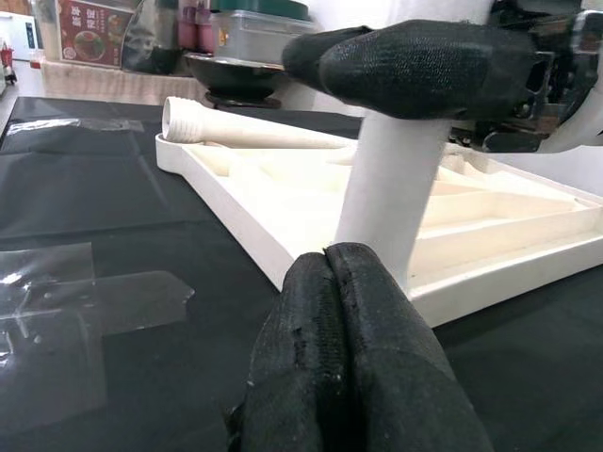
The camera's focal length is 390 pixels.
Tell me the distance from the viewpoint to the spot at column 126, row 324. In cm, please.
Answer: about 22.0 centimetres
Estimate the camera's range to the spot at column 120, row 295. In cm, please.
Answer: about 24.2 centimetres
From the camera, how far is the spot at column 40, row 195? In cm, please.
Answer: about 34.4 centimetres
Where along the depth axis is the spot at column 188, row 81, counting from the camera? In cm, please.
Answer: about 128.3 centimetres
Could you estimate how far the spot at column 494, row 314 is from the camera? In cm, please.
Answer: about 28.3 centimetres
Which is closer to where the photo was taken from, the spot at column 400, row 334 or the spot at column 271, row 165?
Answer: the spot at column 400, row 334
